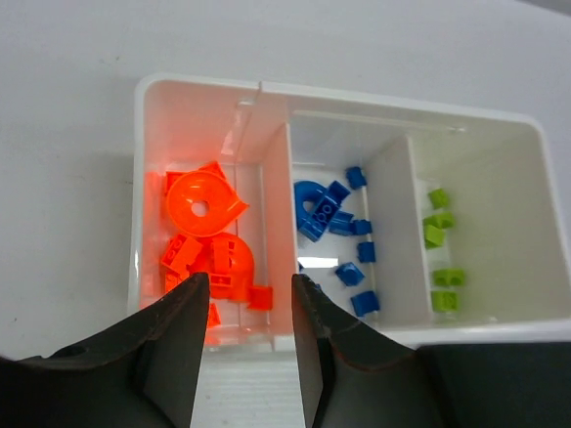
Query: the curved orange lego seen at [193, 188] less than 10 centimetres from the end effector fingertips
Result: no
